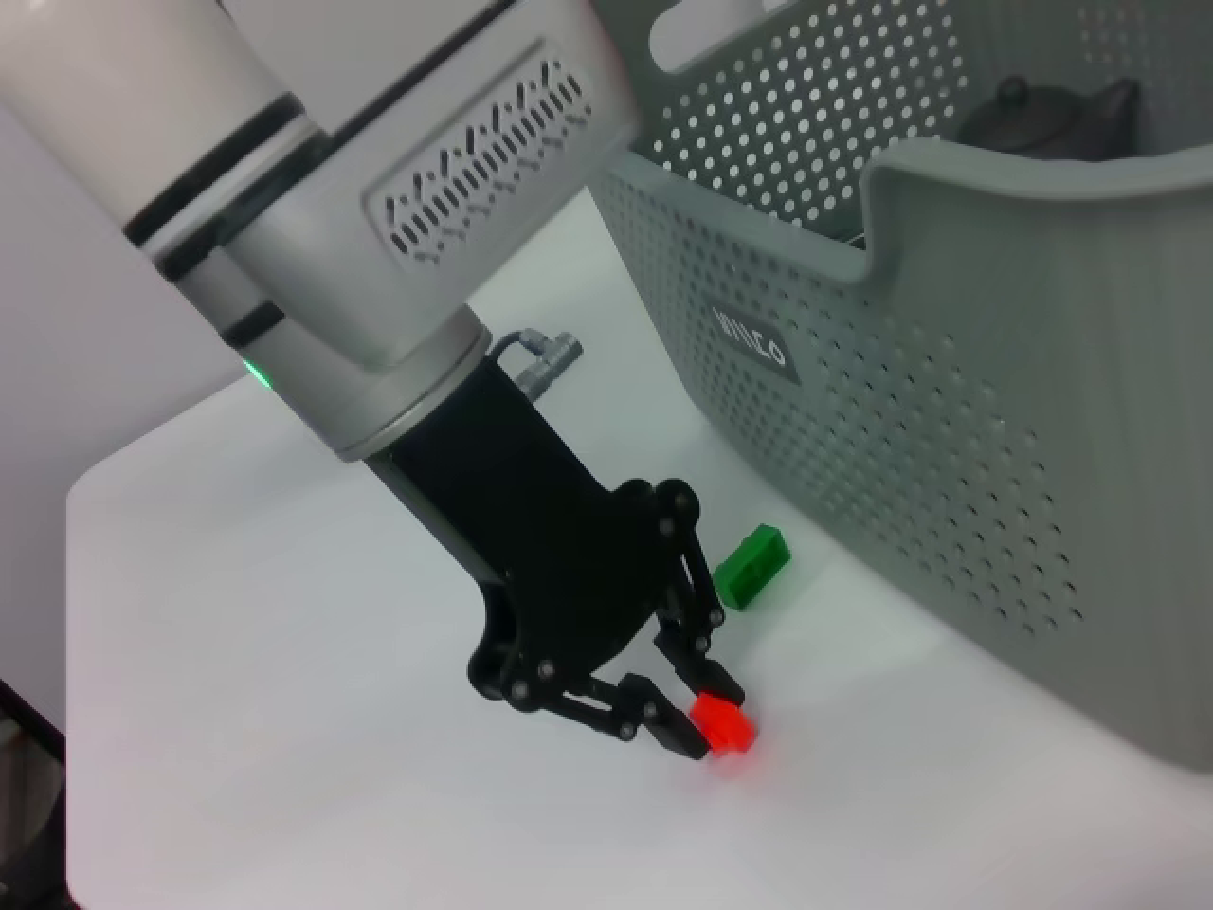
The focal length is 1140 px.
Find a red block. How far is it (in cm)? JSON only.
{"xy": [723, 725], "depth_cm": 37.1}
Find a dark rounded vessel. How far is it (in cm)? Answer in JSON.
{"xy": [1058, 116], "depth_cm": 51.2}
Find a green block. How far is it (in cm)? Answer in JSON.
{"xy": [751, 562], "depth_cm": 42.7}
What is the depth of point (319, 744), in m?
0.471
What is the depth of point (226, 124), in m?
0.248
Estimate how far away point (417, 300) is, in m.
0.266
